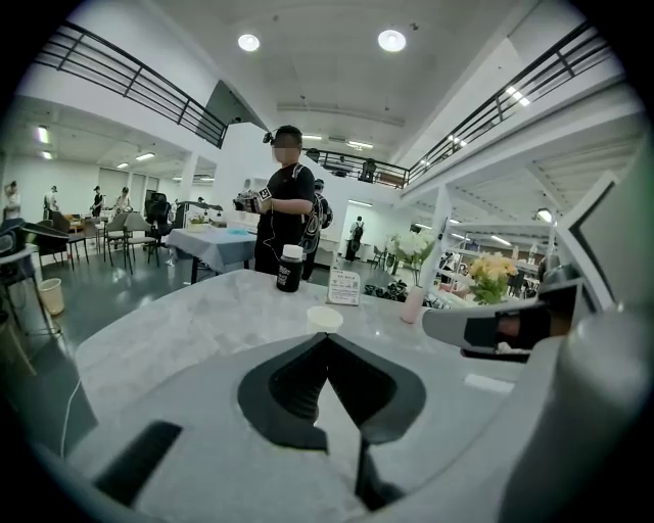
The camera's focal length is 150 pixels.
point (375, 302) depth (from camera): 575 millimetres
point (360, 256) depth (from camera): 5196 millimetres
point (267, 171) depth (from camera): 3221 millimetres
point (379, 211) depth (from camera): 4955 millimetres
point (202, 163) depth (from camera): 2985 millimetres
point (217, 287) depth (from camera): 420 millimetres
